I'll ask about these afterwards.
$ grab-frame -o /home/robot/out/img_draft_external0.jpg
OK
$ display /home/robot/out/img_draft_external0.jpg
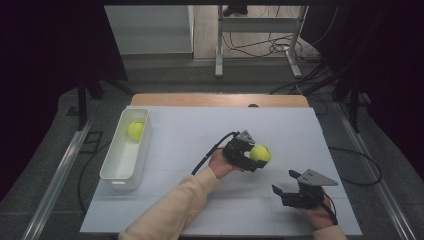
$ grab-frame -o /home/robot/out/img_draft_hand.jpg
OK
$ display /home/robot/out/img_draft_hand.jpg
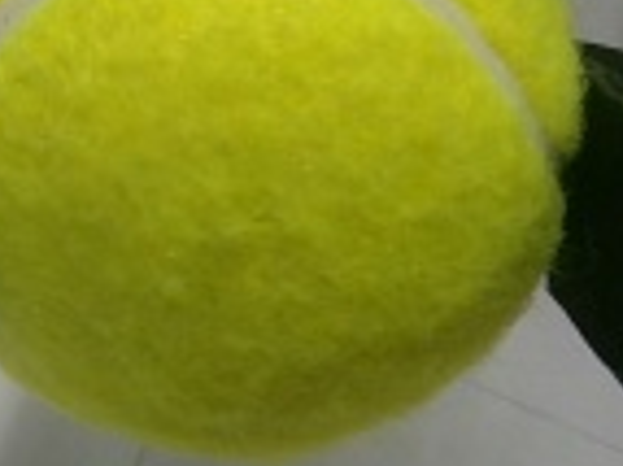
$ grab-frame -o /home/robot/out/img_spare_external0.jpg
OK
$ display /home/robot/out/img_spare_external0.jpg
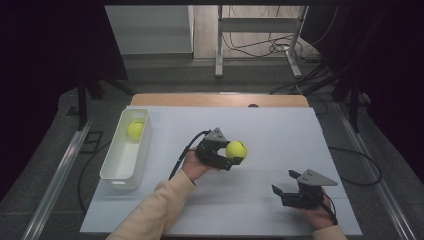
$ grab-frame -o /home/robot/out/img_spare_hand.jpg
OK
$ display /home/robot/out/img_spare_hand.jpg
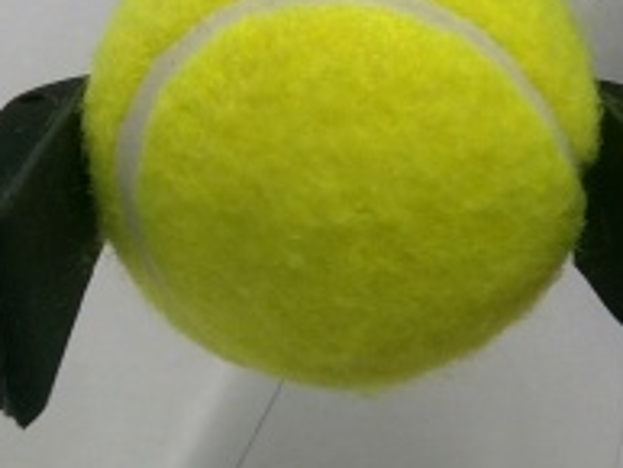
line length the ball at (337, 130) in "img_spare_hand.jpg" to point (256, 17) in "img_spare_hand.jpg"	14 mm
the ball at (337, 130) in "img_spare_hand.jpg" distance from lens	72 mm
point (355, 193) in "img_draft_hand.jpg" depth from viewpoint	76 mm
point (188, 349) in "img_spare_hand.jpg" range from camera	192 mm
